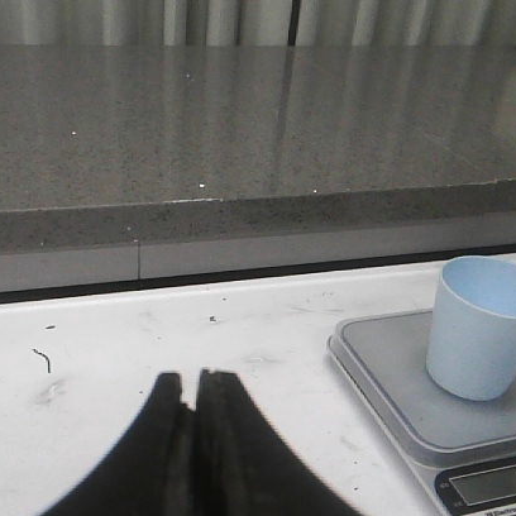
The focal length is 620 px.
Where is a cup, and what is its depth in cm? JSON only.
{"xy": [487, 359], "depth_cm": 41.4}
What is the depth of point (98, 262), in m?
0.58
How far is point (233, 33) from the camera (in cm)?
115.4
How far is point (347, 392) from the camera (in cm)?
49.8
